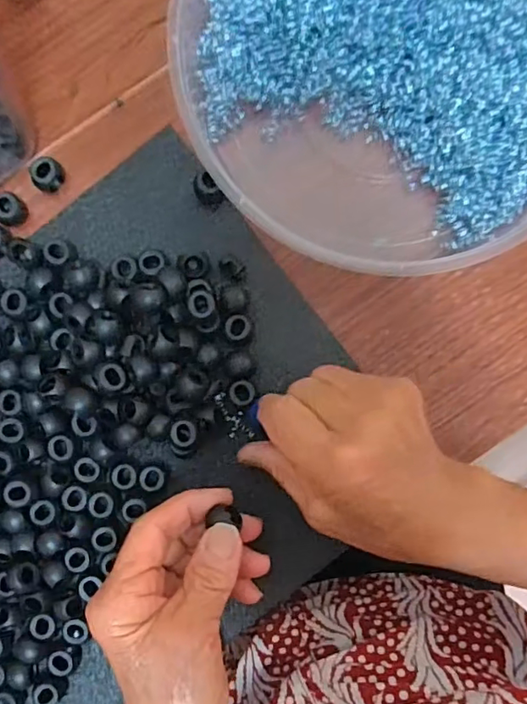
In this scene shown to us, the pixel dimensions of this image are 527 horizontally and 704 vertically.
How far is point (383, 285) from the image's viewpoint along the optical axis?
0.337 meters

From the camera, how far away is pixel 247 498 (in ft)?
0.994

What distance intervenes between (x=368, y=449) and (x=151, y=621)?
120 mm

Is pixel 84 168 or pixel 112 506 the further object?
pixel 84 168

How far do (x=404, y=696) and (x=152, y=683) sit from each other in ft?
0.492

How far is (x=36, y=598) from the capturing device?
27.2 centimetres

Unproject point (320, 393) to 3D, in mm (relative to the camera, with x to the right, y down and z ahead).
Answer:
(27, 24, 267)

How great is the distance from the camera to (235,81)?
34.4 cm

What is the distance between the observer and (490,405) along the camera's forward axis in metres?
0.327

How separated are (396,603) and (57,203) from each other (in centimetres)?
32.7

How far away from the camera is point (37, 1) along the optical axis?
1.216 ft

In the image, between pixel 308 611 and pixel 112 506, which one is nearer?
pixel 112 506

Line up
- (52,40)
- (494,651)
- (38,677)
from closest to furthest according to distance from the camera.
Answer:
(38,677), (494,651), (52,40)

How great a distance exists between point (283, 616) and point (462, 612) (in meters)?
0.120

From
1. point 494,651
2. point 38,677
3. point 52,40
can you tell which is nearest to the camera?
point 38,677

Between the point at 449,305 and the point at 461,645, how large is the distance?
21.1cm

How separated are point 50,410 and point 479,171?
0.264 metres

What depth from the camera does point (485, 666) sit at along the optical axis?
0.318 metres

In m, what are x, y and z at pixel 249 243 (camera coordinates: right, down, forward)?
(-0.008, -0.054, 0.331)

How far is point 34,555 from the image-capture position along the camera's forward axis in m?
0.279

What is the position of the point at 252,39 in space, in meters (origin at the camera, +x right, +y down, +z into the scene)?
(-0.007, -0.158, 0.341)

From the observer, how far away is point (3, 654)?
0.883 ft

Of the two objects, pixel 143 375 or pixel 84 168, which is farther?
pixel 84 168
